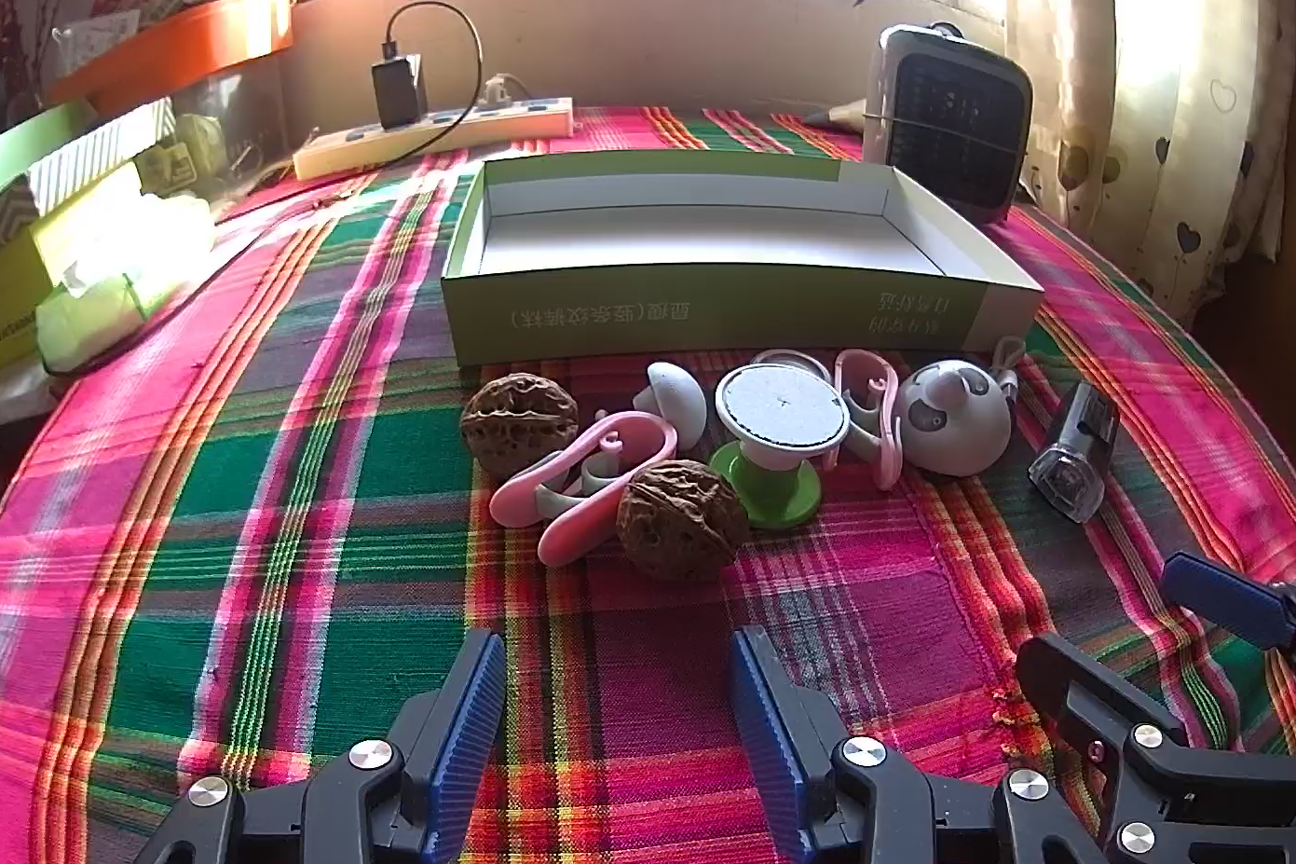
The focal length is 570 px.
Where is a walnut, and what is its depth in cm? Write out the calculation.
Pixel: (680, 521)
Edge pixels: (627, 487), (733, 558)
Size in pixels = sqrt((733 - 627)^2 + (558 - 487)^2) = 128 px
Real size ≈ 2.9 cm
Distance from the camera = focal length * real size / size in pixels = 570 * 2.9 / 128 = 12.9 cm
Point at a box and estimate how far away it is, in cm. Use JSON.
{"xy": [660, 281], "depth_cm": 17.6}
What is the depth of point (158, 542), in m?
0.147
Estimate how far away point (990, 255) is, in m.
0.211
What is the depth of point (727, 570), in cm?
14.1
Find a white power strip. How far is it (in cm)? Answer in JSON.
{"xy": [540, 117], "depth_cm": 39.9}
